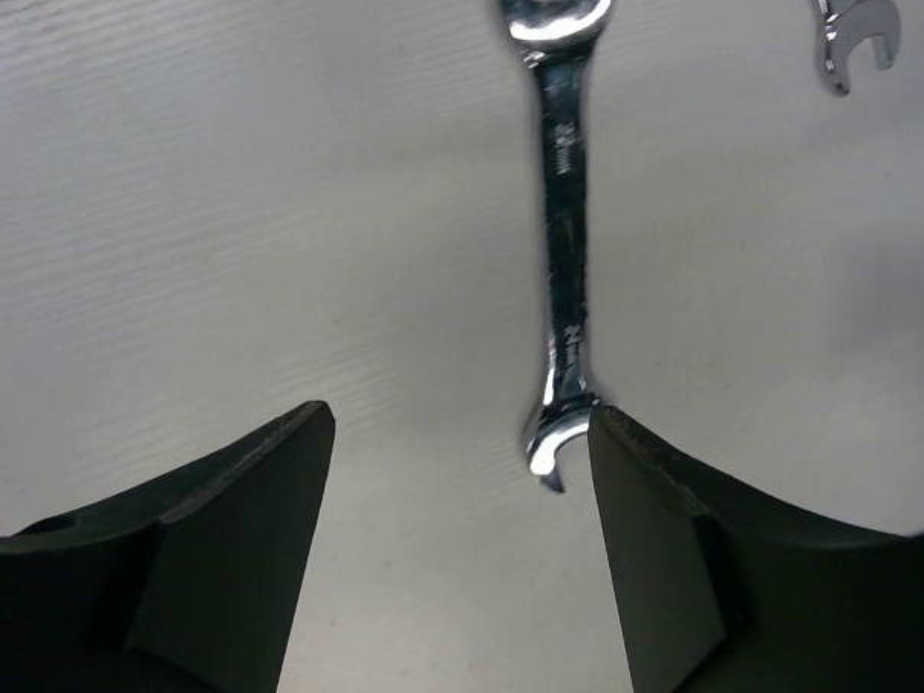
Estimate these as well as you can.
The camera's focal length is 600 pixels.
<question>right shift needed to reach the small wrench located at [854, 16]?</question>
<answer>Yes</answer>
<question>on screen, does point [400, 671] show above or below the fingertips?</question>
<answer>Below</answer>
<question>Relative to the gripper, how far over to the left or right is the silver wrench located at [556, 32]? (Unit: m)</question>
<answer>Right by 0.030 meters</answer>
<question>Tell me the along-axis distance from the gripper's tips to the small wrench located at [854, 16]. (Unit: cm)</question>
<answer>16.0 centimeters</answer>
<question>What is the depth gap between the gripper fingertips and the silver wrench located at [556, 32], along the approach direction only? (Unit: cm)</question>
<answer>13.1 centimeters</answer>
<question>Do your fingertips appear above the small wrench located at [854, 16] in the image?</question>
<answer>No</answer>
